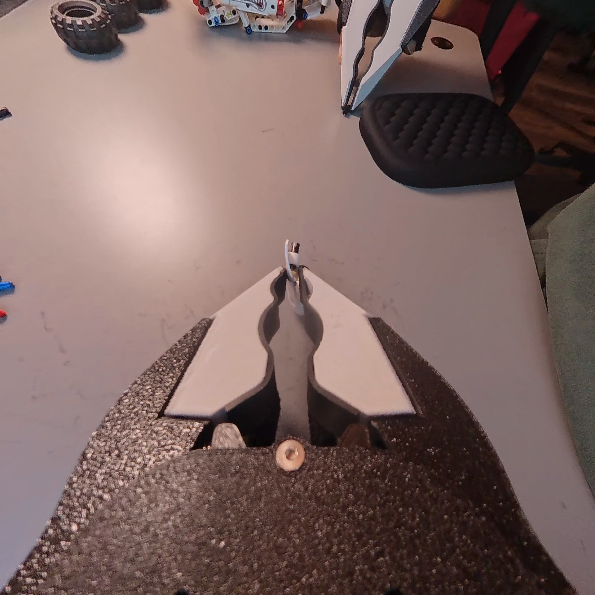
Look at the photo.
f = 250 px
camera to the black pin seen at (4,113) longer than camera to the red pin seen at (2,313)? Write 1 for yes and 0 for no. 1
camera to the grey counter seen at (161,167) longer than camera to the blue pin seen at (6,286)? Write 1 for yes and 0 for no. 1
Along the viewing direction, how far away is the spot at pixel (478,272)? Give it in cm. roughly 21.4 cm
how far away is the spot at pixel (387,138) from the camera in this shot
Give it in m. roughly 0.245 m
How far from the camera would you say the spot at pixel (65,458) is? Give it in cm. roughly 13.0 cm
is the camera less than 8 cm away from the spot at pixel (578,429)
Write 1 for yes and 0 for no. 0
